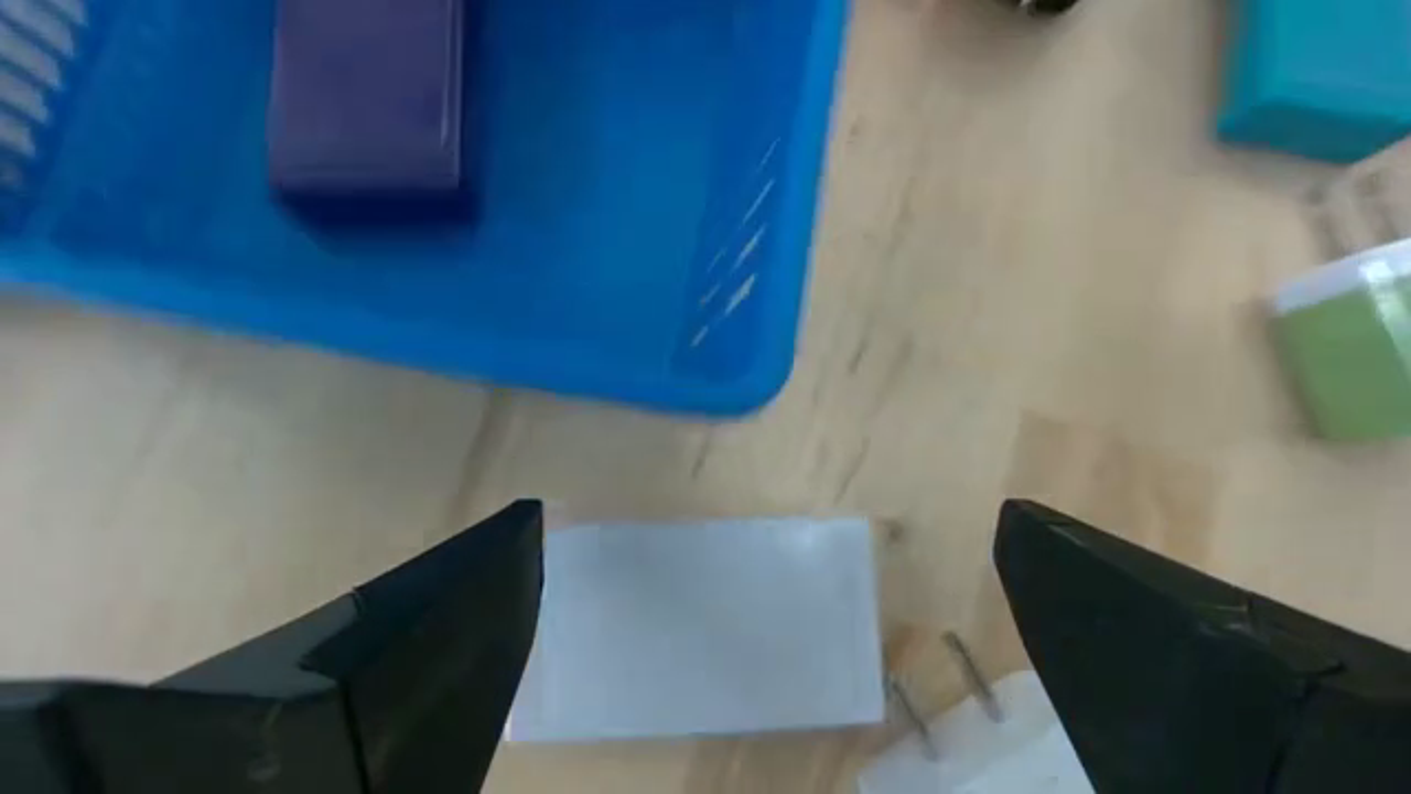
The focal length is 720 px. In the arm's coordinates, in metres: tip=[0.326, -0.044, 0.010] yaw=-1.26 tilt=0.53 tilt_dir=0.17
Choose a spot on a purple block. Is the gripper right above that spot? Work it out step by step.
Purple block: at (362, 100)
Spot straight below the gripper: (753, 528)
Offset right in the image: about -0.072 m
Offset up in the image: about 0.076 m
Image right, in the arm's axes = (cos(yaw), sin(yaw)) = (cos(-1.26), sin(-1.26)) = (0.306, -0.952)
Image up, in the arm's axes = (-sin(yaw), cos(yaw)) = (0.952, 0.306)
Move = offset right * image right + offset up * image up = -0.072 * (0.306, -0.952) + 0.076 * (0.952, 0.306) = (0.050, 0.092) m
Goal = tip + move = (0.326, -0.044) + (0.050, 0.092) = (0.376, 0.048) m
Distance to move = sqrt(0.050^2 + 0.092^2) = 0.105 m
Lined up (within 0.02 m)? 0.105 >= 0.02, so no
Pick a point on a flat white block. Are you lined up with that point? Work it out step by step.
Flat white block: at (695, 647)
Spot straight below the gripper: (753, 528)
Offset right in the image: about -0.010 m
Offset up in the image: about -0.022 m
Image right, in the arm's axes = (cos(yaw), sin(yaw)) = (cos(-1.26), sin(-1.26)) = (0.306, -0.952)
Image up, in the arm's axes = (-sin(yaw), cos(yaw)) = (0.952, 0.306)
Move = offset right * image right + offset up * image up = -0.010 * (0.306, -0.952) + (-0.022) * (0.952, 0.306) = (-0.024, 0.003) m
Goal = tip + move = (0.326, -0.044) + (-0.024, 0.003) = (0.302, -0.041) m
Distance to move = sqrt((-0.024)^2 + 0.003^2) = 0.024 m
Lined up (within 0.02 m)? 0.024 >= 0.02, so no
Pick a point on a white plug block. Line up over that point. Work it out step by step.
White plug block: at (968, 739)
Spot straight below the gripper: (753, 528)
Offset right in the image: about 0.036 m
Offset up in the image: about -0.037 m
Image right, in the arm's axes = (cos(yaw), sin(yaw)) = (cos(-1.26), sin(-1.26)) = (0.306, -0.952)
Image up, in the arm's axes = (-sin(yaw), cos(yaw)) = (0.952, 0.306)
Move = offset right * image right + offset up * image up = 0.036 * (0.306, -0.952) + (-0.037) * (0.952, 0.306) = (-0.024, -0.046) m
Goal = tip + move = (0.326, -0.044) + (-0.024, -0.046) = (0.302, -0.090) m
Distance to move = sqrt((-0.024)^2 + (-0.046)^2) = 0.052 m
Already lined up (within 0.02 m)? 0.052 >= 0.02, so no
